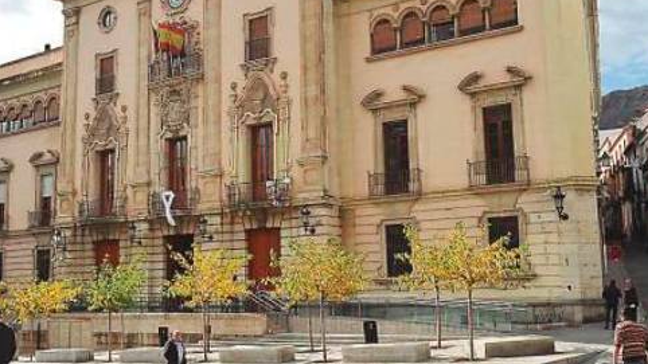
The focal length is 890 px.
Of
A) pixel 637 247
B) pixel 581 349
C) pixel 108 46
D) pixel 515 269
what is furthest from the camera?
pixel 637 247

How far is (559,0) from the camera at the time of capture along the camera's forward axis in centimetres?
2873

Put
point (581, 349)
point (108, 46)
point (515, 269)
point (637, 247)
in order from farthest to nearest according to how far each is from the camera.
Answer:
point (637, 247)
point (108, 46)
point (515, 269)
point (581, 349)

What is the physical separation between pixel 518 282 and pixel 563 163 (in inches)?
156

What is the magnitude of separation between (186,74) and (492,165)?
1319 centimetres

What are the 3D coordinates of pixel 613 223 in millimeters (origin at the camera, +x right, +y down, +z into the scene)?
(25261, 3630, 80304)

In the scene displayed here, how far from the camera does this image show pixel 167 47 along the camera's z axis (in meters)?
35.8

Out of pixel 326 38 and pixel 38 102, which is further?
pixel 38 102

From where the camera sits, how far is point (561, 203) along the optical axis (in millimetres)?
27645

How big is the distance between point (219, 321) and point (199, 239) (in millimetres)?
6113

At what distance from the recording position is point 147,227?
117ft

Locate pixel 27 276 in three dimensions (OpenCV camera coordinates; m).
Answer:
(-14.12, 4.50, 41.67)

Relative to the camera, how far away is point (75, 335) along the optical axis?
1294 inches

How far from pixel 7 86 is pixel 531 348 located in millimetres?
33745

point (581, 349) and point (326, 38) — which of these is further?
point (326, 38)

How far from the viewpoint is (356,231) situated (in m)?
31.7

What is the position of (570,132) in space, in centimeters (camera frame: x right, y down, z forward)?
(762, -155, 2831)

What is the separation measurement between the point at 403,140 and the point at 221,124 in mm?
7355

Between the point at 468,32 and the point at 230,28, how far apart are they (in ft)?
31.5

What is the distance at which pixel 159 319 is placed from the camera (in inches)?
1185

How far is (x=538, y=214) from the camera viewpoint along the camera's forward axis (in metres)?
28.4

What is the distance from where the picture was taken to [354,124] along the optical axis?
1283 inches

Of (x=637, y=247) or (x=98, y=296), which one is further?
(x=637, y=247)
